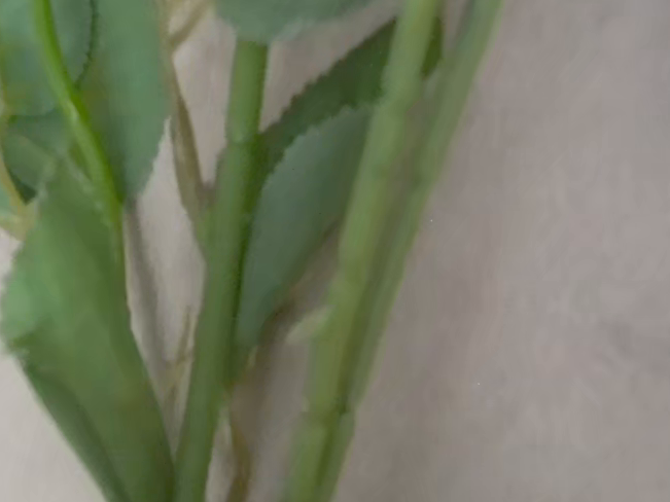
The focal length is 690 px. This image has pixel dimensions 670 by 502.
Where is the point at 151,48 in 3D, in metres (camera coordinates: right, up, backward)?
(-0.032, 0.032, -0.124)

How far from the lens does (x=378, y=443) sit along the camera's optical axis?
0.10m

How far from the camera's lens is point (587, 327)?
0.298ft

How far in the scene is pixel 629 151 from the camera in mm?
94

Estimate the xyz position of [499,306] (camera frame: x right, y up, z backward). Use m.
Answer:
(0.021, -0.008, -0.096)

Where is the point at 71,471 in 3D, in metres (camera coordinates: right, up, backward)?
(-0.049, -0.038, -0.120)

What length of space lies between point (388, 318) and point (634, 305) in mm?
31

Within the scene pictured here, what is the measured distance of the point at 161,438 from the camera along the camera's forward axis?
101mm

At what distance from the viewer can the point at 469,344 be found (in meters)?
0.10

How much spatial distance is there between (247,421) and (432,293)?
34 millimetres

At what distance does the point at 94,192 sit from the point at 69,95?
17mm

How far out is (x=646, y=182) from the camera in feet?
0.30

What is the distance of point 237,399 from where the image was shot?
0.11 metres

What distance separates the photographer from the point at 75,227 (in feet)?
0.37

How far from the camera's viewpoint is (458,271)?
99 mm

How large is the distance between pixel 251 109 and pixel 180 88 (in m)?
0.02
